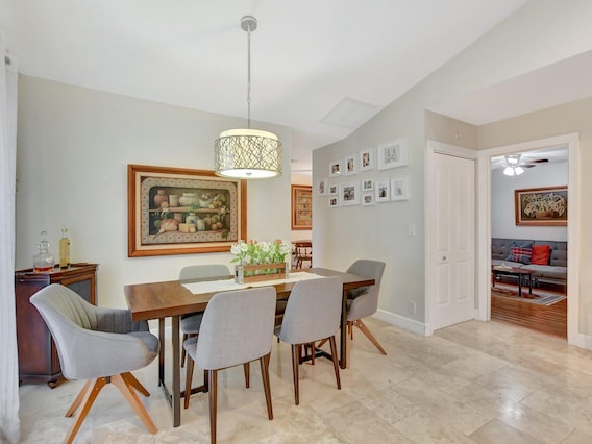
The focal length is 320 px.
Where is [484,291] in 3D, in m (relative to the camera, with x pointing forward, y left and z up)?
(3.96, -2.40, -0.88)

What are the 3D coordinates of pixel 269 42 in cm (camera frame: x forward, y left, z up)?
(280, 23, 157)

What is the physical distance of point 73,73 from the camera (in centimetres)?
294

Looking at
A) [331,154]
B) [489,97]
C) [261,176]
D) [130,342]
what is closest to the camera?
[130,342]

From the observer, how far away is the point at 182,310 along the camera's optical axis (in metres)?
1.96

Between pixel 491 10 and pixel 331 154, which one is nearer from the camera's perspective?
pixel 491 10

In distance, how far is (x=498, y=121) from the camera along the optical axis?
379cm

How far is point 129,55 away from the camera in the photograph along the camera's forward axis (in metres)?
2.82

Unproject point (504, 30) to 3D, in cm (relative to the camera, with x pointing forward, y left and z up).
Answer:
(281, -189, 173)

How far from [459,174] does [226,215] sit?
2874mm

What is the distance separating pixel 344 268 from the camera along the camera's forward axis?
482 cm

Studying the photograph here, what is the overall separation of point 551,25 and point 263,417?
12.1 feet

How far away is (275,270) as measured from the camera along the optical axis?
2709 millimetres

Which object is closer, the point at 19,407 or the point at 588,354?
the point at 19,407

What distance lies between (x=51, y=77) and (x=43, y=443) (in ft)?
9.48

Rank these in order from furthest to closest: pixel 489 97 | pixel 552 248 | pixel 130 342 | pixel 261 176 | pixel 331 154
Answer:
1. pixel 552 248
2. pixel 331 154
3. pixel 489 97
4. pixel 261 176
5. pixel 130 342

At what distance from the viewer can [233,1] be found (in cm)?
237

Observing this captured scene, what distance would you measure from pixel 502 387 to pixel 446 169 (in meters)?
2.32

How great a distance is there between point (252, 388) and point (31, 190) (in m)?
2.59

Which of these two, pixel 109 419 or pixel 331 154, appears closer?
pixel 109 419

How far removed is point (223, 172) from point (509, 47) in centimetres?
275

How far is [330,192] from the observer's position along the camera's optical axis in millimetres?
5076

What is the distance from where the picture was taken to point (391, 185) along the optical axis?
12.7 feet
